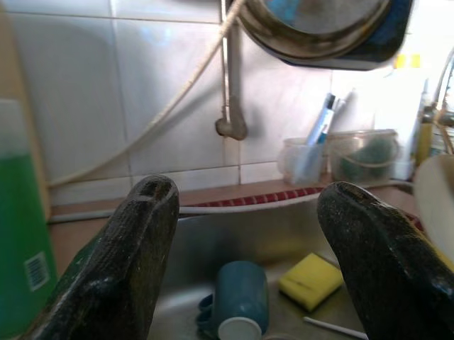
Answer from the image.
[request] Looking at the picture, what's the actual width of the yellow sponge?
[A] 68 millimetres
[B] 166 millimetres
[C] 260 millimetres
[D] 106 millimetres
[reply] [A]
[request] Depth estimate for the yellow sponge, please.
[A] 450 millimetres
[B] 676 millimetres
[reply] [A]
